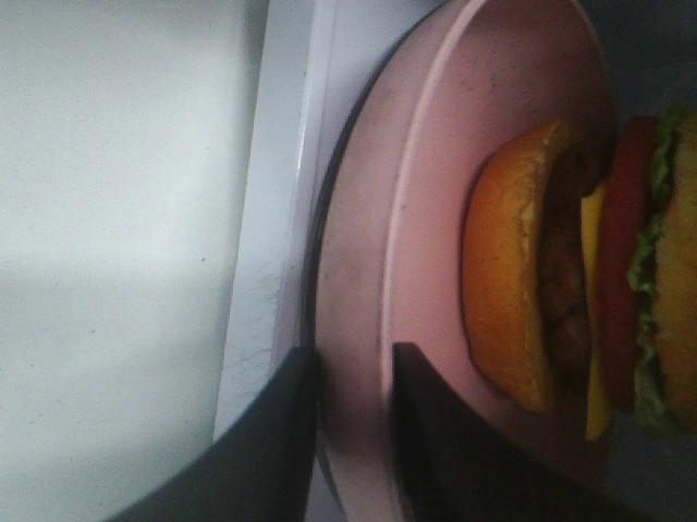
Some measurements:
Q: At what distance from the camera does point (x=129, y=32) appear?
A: 6.6 in
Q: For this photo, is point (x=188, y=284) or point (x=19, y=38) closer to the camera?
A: point (x=19, y=38)
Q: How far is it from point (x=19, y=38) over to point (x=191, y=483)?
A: 5.4 in
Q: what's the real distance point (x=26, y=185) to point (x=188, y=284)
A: 2.3 in
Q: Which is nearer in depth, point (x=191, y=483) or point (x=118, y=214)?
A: point (x=191, y=483)
